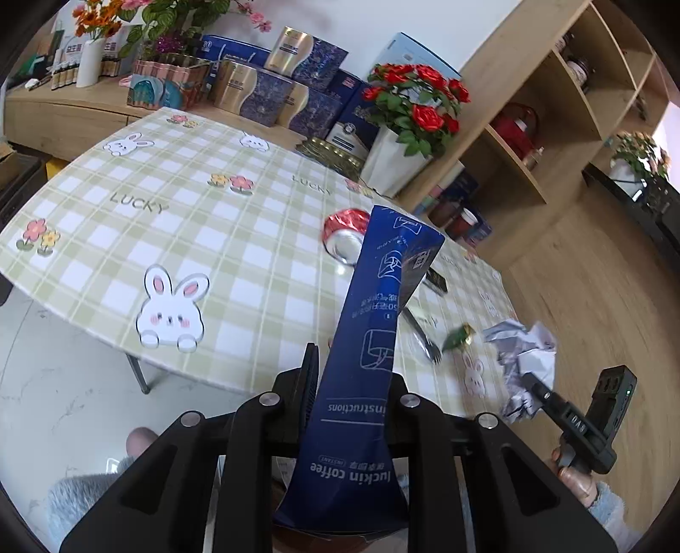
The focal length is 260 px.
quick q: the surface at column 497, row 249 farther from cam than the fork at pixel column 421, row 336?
yes

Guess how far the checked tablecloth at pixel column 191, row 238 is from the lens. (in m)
0.285 m

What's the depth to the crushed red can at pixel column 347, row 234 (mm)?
373 mm

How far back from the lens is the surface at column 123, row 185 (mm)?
262 mm

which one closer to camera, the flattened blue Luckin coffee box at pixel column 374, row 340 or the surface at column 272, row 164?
the flattened blue Luckin coffee box at pixel column 374, row 340

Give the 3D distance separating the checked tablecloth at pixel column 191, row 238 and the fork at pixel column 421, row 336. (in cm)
35.2 cm

